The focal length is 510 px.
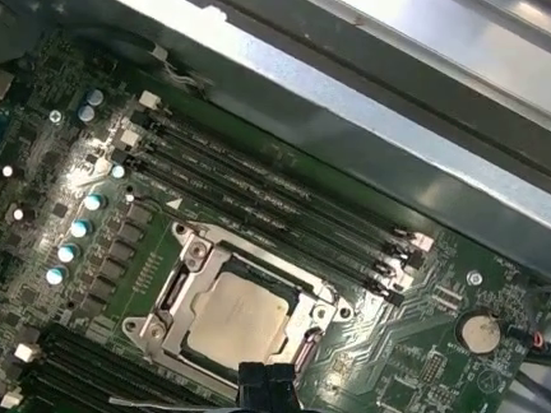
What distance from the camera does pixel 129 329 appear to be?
255 mm

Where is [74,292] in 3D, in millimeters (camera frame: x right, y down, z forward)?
(-102, 44, 250)

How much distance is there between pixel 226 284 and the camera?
25.2cm

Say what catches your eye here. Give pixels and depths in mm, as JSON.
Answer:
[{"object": "cpu cover", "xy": [165, 287], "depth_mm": 248}]

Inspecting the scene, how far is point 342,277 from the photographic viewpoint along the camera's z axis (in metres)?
0.27

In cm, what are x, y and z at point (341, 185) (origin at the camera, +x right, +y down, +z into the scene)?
(3.3, -1.1, 26.2)

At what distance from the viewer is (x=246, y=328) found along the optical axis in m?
0.25

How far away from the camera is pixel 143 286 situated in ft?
0.83

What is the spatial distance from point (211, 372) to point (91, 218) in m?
0.10

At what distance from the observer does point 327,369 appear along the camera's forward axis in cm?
26.7

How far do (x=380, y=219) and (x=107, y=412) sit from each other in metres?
0.17

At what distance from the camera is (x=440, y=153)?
4.45 inches

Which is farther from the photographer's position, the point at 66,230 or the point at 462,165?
the point at 66,230

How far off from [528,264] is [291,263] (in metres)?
0.12

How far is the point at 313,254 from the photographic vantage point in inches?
10.30

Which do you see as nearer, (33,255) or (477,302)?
(33,255)

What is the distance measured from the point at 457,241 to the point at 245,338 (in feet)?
0.39

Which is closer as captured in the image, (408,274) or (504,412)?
(408,274)
